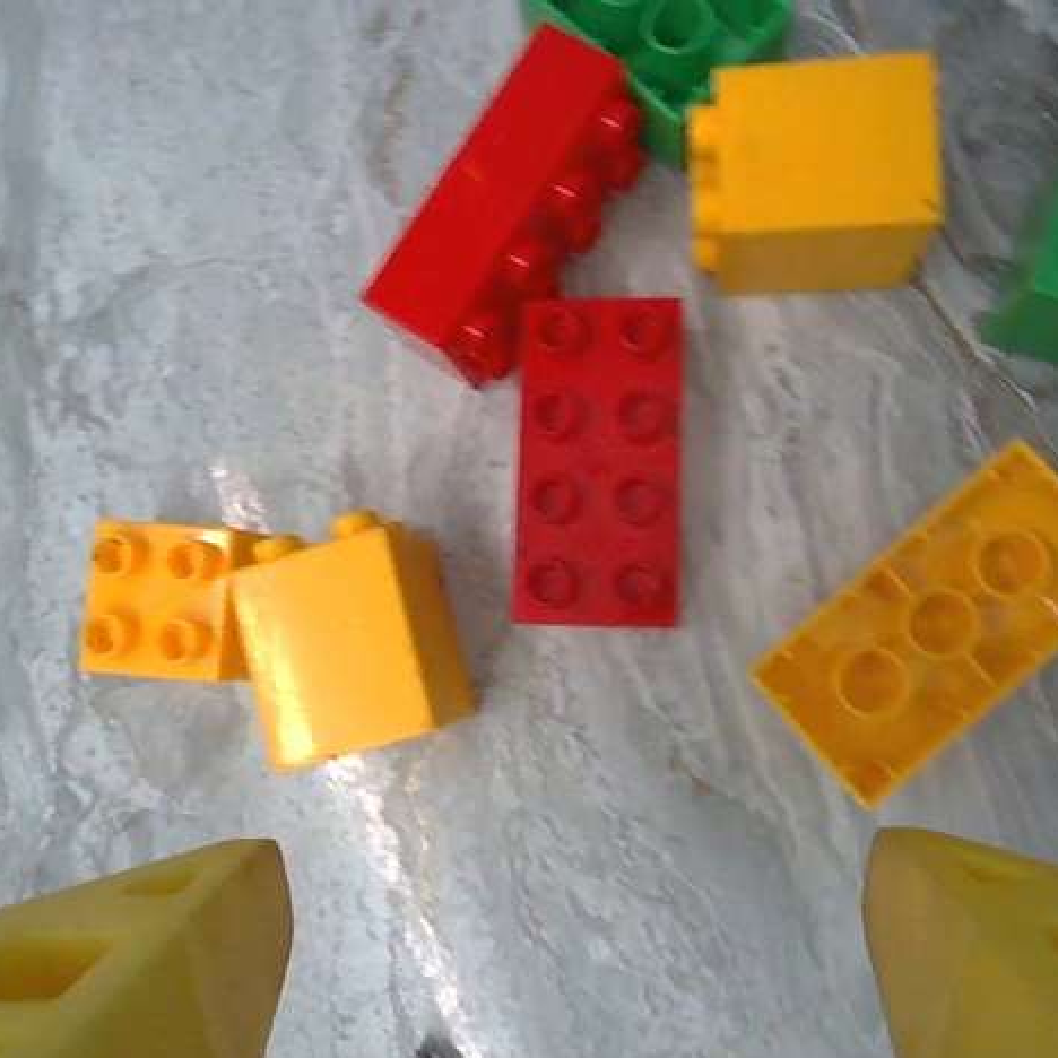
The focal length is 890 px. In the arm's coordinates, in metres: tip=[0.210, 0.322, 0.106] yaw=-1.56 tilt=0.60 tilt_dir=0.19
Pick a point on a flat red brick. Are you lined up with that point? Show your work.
Flat red brick: at (602, 460)
Where the gripper would land if lowered straight down: (629, 781)
Offset right in the picture ~ -0.002 m
Offset up in the picture ~ 0.062 m
Picture right, in the arm's axes = (cos(yaw), sin(yaw)) = (cos(-1.56), sin(-1.56)) = (0.011, -1.000)
Picture up, in the arm's axes = (-sin(yaw), cos(yaw)) = (1.000, 0.011)
Move = offset right * picture right + offset up * picture up = -0.002 * (0.011, -1.000) + 0.062 * (1.000, 0.011) = (0.062, 0.003) m
Goal = tip + move = (0.210, 0.322) + (0.062, 0.003) = (0.272, 0.325) m
Distance to move = sqrt(0.062**2 + 0.003**2) = 0.062 m
Lined up (within 0.02 m)? 0.062 >= 0.02, so no
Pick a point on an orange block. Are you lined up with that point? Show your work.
Orange block: at (351, 645)
Where the gripper would land if lowered straight down: (629, 781)
Offset right in the picture ~ -0.047 m
Offset up in the picture ~ 0.028 m
Picture right, in the arm's axes = (cos(yaw), sin(yaw)) = (cos(-1.56), sin(-1.56)) = (0.011, -1.000)
Picture up, in the arm's axes = (-sin(yaw), cos(yaw)) = (1.000, 0.011)
Move = offset right * picture right + offset up * picture up = -0.047 * (0.011, -1.000) + 0.028 * (1.000, 0.011) = (0.027, 0.047) m
Goal = tip + move = (0.210, 0.322) + (0.027, 0.047) = (0.237, 0.369) m
Distance to move = sqrt(0.027**2 + 0.047**2) = 0.054 m
Lined up (within 0.02 m)? 0.054 >= 0.02, so no
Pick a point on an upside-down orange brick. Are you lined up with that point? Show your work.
Upside-down orange brick: at (950, 625)
Where the gripper would land if lowered straight down: (629, 781)
Offset right in the picture ~ 0.059 m
Offset up in the picture ~ 0.029 m
Picture right, in the arm's axes = (cos(yaw), sin(yaw)) = (cos(-1.56), sin(-1.56)) = (0.011, -1.000)
Picture up, in the arm's axes = (-sin(yaw), cos(yaw)) = (1.000, 0.011)
Move = offset right * picture right + offset up * picture up = 0.059 * (0.011, -1.000) + 0.029 * (1.000, 0.011) = (0.030, -0.059) m
Goal = tip + move = (0.210, 0.322) + (0.030, -0.059) = (0.240, 0.263) m
Distance to move = sqrt(0.030**2 + (-0.059)**2) = 0.066 m
Lined up (within 0.02 m)? 0.066 >= 0.02, so no
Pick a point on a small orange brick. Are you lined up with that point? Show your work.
Small orange brick: at (154, 600)
Where the gripper would land if lowered straight down: (629, 781)
Offset right in the picture ~ -0.094 m
Offset up in the picture ~ 0.038 m
Picture right, in the arm's axes = (cos(yaw), sin(yaw)) = (cos(-1.56), sin(-1.56)) = (0.011, -1.000)
Picture up, in the arm's axes = (-sin(yaw), cos(yaw)) = (1.000, 0.011)
Move = offset right * picture right + offset up * picture up = -0.094 * (0.011, -1.000) + 0.038 * (1.000, 0.011) = (0.037, 0.094) m
Goal = tip + move = (0.210, 0.322) + (0.037, 0.094) = (0.247, 0.416) m
Distance to move = sqrt(0.037**2 + 0.094**2) = 0.101 m
Lined up (within 0.02 m)? 0.101 >= 0.02, so no
